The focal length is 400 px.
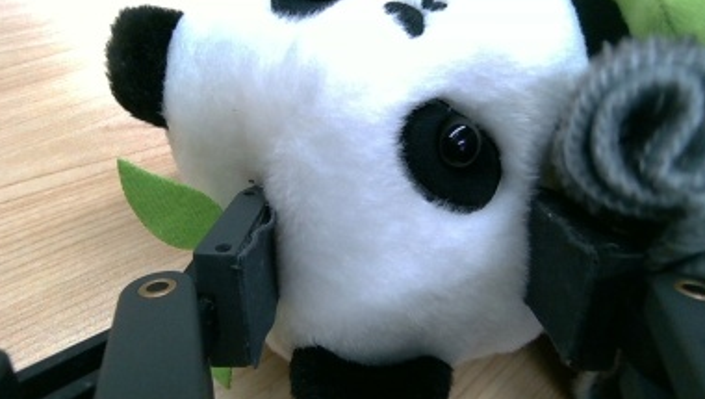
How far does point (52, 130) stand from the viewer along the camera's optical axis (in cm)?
16.4

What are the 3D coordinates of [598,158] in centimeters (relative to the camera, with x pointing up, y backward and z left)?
(0.7, -6.9, -4.3)

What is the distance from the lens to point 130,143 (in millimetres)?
168

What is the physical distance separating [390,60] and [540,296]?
0.058 meters

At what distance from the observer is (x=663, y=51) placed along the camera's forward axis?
7.0 cm

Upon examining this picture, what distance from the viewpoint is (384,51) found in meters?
0.088

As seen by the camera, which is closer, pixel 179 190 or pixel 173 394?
pixel 173 394

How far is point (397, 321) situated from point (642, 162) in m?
0.053

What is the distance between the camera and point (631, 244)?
67 mm

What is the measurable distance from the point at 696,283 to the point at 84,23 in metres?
0.255

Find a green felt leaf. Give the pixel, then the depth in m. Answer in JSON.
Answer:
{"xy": [169, 206], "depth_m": 0.126}

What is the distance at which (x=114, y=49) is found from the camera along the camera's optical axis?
0.107 m

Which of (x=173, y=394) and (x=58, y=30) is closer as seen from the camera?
(x=173, y=394)

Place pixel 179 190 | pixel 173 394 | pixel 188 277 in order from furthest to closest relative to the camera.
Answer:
pixel 179 190 → pixel 188 277 → pixel 173 394

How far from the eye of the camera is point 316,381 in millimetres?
85

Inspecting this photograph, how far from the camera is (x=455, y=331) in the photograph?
86 mm

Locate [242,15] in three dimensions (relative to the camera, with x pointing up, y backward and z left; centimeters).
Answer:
(4.7, -10.3, 2.8)

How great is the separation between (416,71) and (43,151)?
153 mm
